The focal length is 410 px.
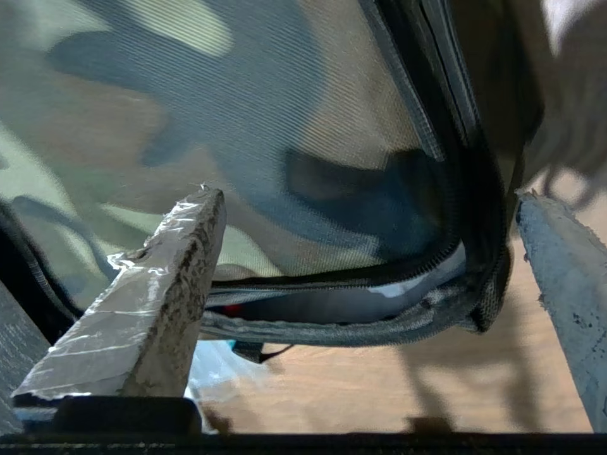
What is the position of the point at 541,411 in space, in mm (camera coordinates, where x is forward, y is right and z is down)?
(375, 233, 180)

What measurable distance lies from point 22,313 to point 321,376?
15.66 inches

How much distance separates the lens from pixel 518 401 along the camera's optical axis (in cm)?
38.4

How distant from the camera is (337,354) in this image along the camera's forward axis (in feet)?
1.581

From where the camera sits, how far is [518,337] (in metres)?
0.354

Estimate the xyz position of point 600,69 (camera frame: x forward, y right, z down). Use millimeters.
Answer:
(241, 189, -101)

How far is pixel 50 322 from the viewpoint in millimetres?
579

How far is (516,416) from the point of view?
0.393 metres

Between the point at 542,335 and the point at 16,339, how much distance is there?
2.011ft

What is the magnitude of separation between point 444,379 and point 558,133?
0.275 meters

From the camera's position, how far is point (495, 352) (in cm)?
37.3

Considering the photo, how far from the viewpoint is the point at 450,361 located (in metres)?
0.404

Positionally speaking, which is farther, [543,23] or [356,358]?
[356,358]

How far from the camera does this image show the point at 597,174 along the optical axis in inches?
10.57

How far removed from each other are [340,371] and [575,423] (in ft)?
0.824

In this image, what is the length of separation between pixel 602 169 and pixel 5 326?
2.181ft

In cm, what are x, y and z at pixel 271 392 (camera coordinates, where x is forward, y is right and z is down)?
(58.7, -4.5, 23.8)

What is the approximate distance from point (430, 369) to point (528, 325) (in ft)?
0.396

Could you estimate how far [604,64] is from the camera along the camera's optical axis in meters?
0.238

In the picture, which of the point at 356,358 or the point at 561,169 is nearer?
the point at 561,169
